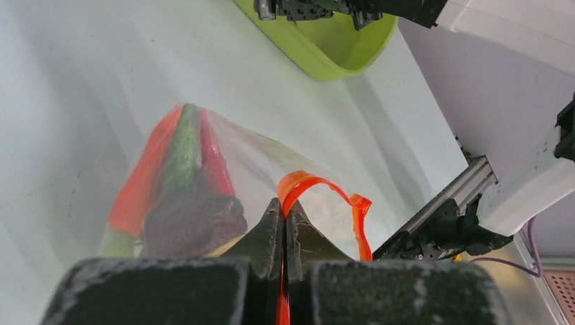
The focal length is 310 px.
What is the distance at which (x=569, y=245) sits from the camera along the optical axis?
2.378 ft

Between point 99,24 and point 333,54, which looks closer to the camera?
point 99,24

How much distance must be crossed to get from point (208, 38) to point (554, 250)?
3.075 feet

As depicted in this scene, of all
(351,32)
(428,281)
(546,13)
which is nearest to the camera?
(428,281)

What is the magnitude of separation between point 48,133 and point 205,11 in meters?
0.292

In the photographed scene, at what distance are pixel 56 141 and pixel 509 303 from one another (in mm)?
911

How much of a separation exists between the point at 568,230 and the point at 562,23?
69.4 cm

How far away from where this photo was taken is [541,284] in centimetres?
76.9

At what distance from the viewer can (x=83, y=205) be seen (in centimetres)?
34.9

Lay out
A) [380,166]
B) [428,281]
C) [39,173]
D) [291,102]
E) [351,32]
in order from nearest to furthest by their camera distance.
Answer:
[428,281] < [39,173] < [291,102] < [380,166] < [351,32]

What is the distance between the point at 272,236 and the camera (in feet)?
0.311

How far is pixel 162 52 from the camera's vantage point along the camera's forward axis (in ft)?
1.448

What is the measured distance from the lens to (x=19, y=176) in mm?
327

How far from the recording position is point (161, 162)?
38.3cm

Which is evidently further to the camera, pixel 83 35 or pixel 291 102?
pixel 291 102

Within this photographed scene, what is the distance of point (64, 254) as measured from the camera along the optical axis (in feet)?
1.079

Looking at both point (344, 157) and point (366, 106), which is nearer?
point (344, 157)

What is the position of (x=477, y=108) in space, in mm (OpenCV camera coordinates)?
(478, -136, 760)

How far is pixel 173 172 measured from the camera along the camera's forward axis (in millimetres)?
375

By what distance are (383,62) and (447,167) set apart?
283mm

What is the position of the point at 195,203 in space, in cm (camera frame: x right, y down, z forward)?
(-10.8, 4.8, 35.9)

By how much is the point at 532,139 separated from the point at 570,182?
0.431 metres

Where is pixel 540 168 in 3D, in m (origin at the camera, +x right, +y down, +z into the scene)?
(0.307, 0.008, 0.365)
